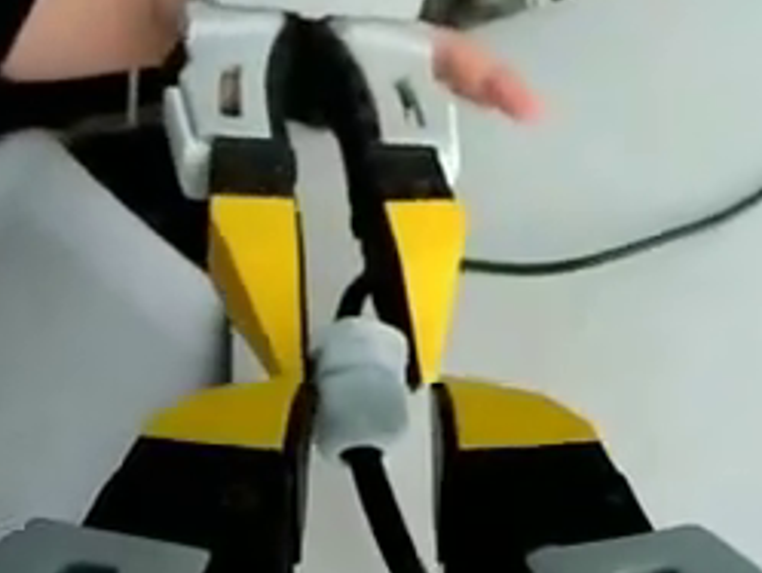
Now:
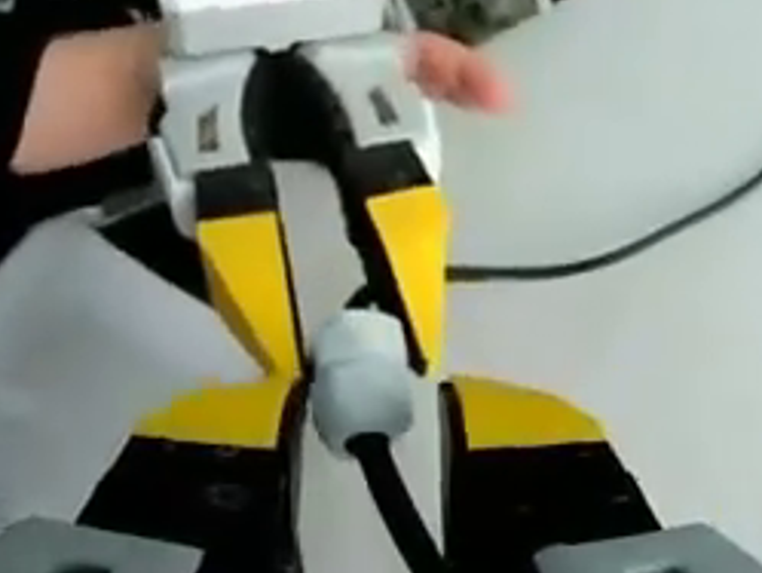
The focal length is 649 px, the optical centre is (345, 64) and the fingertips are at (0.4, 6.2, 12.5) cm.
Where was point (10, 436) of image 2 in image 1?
out of view
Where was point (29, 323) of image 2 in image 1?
out of view
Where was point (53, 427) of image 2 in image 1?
[10, 355]
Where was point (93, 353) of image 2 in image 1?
[59, 286]
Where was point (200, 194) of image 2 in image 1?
[215, 161]
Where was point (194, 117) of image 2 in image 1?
[217, 74]
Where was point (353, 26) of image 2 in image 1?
[392, 9]
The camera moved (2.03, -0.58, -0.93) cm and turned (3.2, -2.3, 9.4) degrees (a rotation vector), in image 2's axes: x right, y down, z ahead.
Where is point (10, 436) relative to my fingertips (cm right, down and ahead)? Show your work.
In image 1: out of view, so can't triangulate
Estimated depth: about 23.9 cm
Right of the camera: about -15.8 cm
Down from the camera: about 17.5 cm
From the fingertips = (right, down, depth) - fingertips = (-15.8, 17.5, 23.9) - (0.4, 6.2, 12.5) = (-16.2, 11.3, 11.4) cm
Is that point where the fingertips would close? no
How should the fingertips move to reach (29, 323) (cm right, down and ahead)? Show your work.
In image 1: out of view, so can't triangulate
Estimated depth: about 29.8 cm
Right of the camera: about -16.9 cm
Down from the camera: about 13.8 cm
From the fingertips = (right, down, depth) - fingertips = (-16.9, 13.8, 29.8) - (0.4, 6.2, 12.5) = (-17.3, 7.6, 17.3) cm
Is that point where the fingertips would close? no
